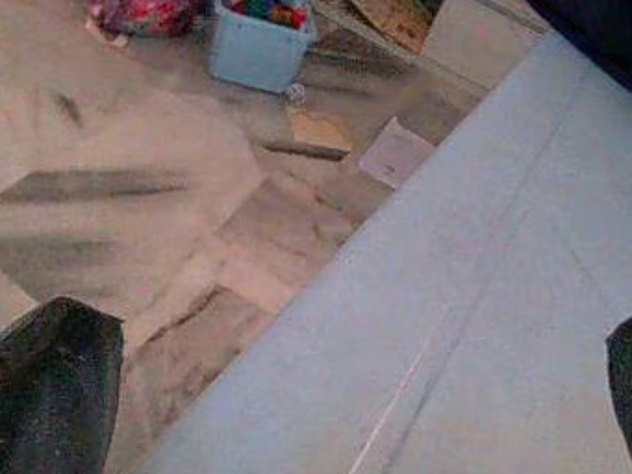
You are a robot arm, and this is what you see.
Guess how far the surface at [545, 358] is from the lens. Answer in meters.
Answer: Depth: 0.169 m.
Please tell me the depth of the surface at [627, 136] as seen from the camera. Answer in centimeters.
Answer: It's 30.5 cm away.
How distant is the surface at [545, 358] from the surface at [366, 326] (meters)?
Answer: It comes to 0.046 m.
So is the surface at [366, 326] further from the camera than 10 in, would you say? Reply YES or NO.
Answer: NO.
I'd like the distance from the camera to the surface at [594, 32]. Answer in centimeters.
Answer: Estimated at 38.6 cm.
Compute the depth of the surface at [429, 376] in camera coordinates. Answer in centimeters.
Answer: The depth is 14.9 cm.
